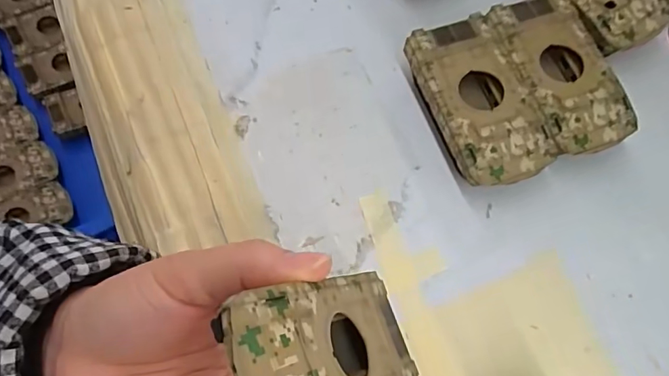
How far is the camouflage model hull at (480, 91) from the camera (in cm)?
27.2
